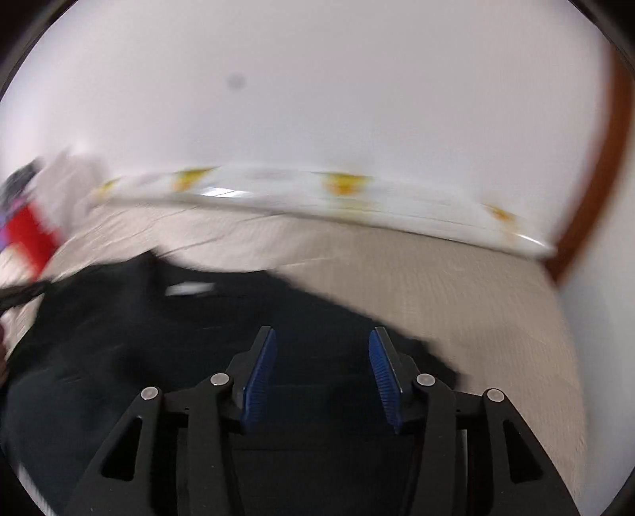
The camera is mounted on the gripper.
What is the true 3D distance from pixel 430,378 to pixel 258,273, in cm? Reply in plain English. Straight-line distance, pixel 430,378 to pixel 258,273: 19.6 centimetres.
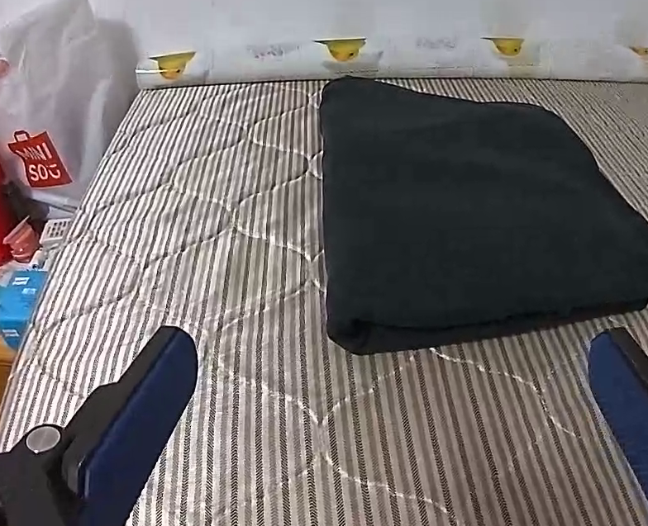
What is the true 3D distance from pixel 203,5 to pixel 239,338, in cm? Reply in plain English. Straight-line distance, pixel 203,5 to pixel 239,338: 50.1 centimetres.
